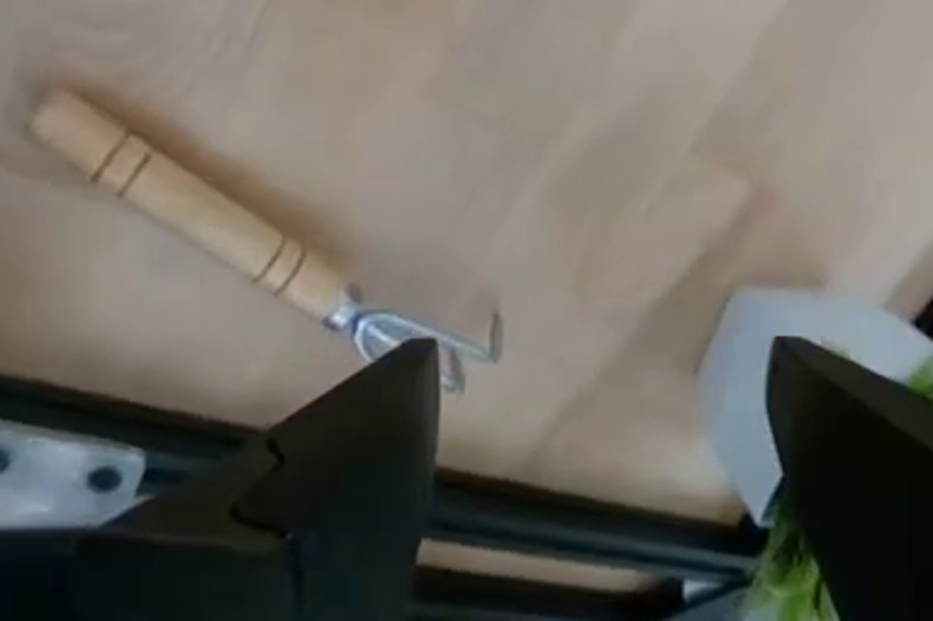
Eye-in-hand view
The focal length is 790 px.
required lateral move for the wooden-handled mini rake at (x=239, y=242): left
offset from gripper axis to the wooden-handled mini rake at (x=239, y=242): left: 9.4 centimeters and down: 2.8 centimeters
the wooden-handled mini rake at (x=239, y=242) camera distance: 23.1 centimeters
